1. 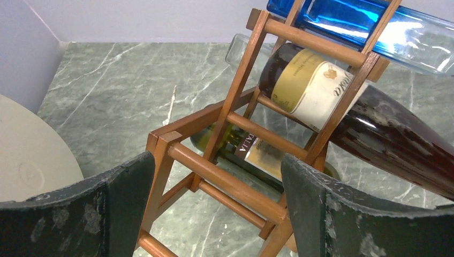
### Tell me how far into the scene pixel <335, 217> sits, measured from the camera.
7.9 cm

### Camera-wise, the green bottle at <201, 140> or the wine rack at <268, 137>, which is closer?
the wine rack

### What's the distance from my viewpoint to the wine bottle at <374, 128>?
22.5 cm

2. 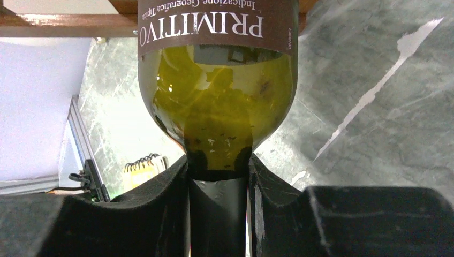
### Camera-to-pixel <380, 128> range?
13.5 cm

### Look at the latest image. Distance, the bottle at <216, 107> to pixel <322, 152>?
10.0 cm

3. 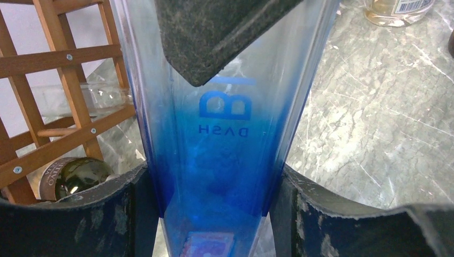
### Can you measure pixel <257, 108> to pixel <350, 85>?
28.8 cm

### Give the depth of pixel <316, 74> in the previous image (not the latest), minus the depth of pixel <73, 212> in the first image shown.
9.4 cm

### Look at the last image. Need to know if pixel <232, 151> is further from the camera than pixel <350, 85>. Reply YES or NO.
NO

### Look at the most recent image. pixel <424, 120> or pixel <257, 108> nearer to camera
pixel <257, 108>

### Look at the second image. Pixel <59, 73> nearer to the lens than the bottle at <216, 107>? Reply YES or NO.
NO

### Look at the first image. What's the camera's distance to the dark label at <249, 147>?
29.2 cm

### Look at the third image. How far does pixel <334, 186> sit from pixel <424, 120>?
13.5 cm

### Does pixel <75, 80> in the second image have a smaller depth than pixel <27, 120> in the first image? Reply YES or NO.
NO

